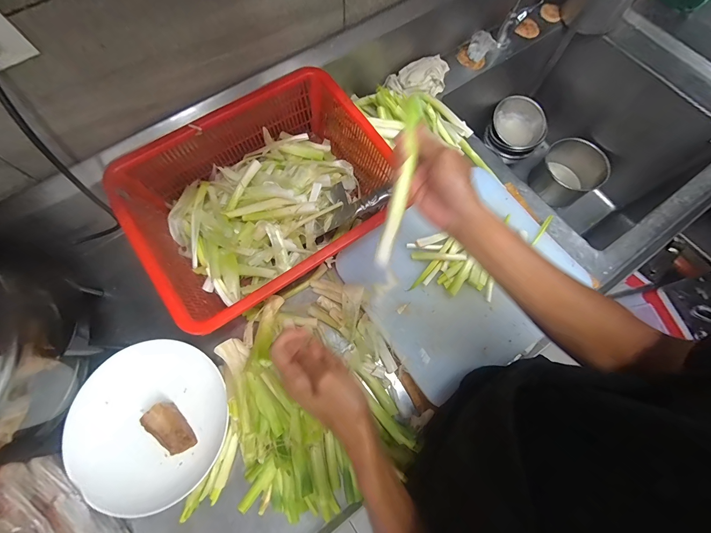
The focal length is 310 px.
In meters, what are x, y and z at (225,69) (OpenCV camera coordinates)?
(-0.226, -0.342, 0.536)

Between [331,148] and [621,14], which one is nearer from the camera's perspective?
[331,148]

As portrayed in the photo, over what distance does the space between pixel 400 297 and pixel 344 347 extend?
0.453ft

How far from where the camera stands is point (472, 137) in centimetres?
70.0

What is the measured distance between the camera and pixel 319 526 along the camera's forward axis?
487 millimetres

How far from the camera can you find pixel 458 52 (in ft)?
2.66

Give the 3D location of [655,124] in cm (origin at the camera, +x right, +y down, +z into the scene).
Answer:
(82.8, -39.2, 85.2)

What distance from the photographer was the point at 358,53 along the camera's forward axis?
67.3 centimetres

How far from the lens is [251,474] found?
466 mm

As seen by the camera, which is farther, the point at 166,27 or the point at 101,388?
the point at 101,388

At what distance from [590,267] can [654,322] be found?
83.1 centimetres

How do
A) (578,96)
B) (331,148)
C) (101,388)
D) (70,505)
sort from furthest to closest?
(578,96) > (331,148) > (101,388) > (70,505)

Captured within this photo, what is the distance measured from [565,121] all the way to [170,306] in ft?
4.16

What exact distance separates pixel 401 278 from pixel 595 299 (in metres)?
0.30

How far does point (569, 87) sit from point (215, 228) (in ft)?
3.69

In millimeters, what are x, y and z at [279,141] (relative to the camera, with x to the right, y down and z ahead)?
(-154, -253, 625)

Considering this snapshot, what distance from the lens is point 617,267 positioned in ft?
2.06

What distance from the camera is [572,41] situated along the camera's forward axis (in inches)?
34.30

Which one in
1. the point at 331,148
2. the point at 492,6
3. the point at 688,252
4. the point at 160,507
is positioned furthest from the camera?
the point at 688,252

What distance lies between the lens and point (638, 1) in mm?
834

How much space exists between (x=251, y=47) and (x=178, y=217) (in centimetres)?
32.9

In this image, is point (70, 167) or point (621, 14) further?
point (621, 14)

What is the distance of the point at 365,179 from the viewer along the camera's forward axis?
0.64 m
